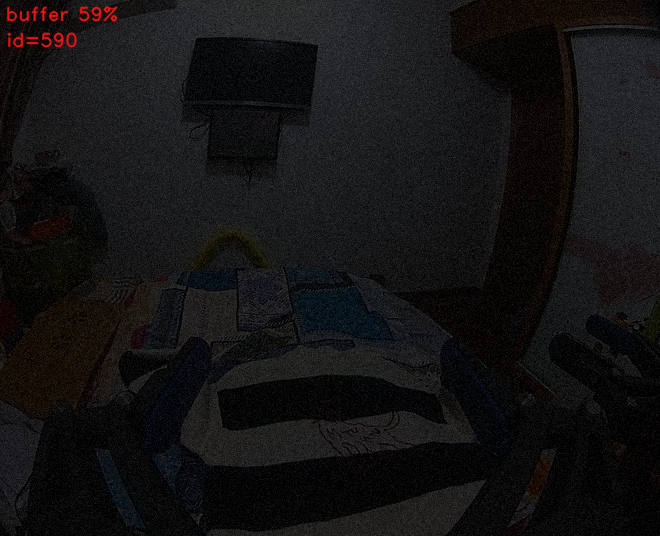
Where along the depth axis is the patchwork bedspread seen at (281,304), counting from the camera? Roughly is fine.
About 831 mm.

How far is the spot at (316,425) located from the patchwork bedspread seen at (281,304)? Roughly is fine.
Approximately 500 mm.

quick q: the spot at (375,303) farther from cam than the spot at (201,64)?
nope

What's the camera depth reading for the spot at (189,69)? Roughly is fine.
Approximately 1101 mm.

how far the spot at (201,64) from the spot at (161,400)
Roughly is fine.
1699 mm or so.

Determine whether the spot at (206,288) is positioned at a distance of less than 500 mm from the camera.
nope

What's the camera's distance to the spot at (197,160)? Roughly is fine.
1375 mm or so.

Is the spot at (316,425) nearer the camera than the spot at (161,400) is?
nope

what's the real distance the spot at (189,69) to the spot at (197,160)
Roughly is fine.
Looks like 563 mm.

